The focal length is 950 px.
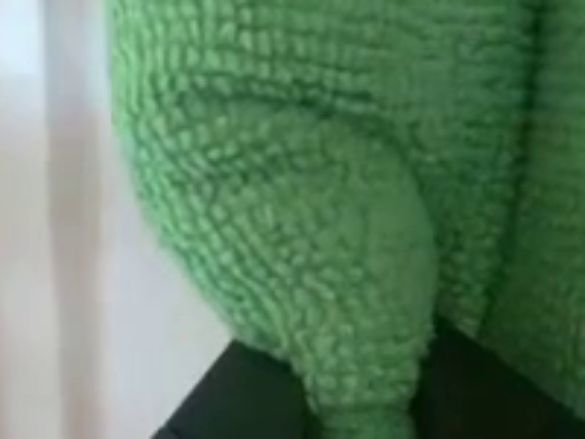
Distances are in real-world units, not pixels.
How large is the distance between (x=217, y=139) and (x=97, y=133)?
0.065 meters

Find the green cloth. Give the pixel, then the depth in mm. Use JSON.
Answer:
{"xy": [352, 379], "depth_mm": 86}

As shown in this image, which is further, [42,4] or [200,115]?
[42,4]

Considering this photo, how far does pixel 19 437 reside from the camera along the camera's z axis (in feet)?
0.545

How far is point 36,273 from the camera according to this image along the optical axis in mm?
159

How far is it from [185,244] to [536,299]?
0.035m

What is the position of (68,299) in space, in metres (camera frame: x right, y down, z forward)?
(-0.037, 0.013, 0.155)

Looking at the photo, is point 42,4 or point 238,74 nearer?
point 238,74

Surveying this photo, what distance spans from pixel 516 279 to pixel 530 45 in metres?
0.024

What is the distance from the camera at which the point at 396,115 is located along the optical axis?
0.304ft

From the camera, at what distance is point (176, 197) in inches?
3.51

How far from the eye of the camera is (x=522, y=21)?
0.097 meters

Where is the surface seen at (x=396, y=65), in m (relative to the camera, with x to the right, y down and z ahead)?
(0.010, -0.015, 0.092)

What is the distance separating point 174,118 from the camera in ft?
0.290

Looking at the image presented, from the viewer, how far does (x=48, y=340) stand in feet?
0.523

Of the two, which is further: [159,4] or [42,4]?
[42,4]

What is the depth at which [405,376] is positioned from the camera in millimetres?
88
